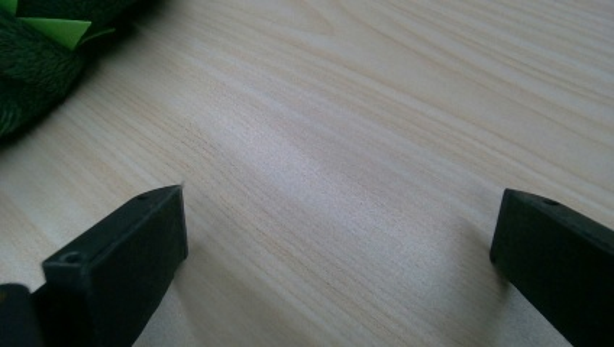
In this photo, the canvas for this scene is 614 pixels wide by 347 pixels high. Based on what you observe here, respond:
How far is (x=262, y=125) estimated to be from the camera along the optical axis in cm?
11.9

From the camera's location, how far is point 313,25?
145 mm

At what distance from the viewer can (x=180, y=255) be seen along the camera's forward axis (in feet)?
0.305

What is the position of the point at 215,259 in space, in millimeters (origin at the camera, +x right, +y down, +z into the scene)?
(-28, 27, 97)

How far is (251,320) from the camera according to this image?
89mm

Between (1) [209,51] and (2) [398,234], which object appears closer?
(2) [398,234]

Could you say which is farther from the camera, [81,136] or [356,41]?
[356,41]

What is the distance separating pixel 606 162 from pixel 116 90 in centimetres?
18.6

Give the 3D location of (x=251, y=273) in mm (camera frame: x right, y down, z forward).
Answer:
(-17, 30, 95)

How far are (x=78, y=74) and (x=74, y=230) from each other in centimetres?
7.0

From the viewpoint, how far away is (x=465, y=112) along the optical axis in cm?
12.2

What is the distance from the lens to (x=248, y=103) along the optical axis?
0.124m

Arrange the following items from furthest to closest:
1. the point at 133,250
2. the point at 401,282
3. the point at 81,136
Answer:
1. the point at 81,136
2. the point at 401,282
3. the point at 133,250

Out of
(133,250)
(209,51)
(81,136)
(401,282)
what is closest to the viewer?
(133,250)

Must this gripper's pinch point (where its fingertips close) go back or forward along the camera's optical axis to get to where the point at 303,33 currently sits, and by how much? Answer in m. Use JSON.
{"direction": "forward", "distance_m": 0.030}

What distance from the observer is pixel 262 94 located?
4.95 inches

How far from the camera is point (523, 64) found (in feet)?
0.435

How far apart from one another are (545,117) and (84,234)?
15.0cm

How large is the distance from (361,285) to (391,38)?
0.353 ft

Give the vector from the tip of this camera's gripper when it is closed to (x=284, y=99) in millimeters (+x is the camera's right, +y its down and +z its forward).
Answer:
(-18, -36, 12)

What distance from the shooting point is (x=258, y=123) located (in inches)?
4.71

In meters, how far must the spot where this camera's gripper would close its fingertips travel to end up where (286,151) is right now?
0.022

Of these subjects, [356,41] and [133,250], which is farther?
[356,41]

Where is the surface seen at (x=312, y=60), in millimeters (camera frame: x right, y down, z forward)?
(2, -49, 135)

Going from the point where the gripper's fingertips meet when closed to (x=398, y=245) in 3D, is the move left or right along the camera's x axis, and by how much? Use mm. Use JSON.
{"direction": "right", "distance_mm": 20}

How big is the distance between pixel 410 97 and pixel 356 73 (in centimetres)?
2.4
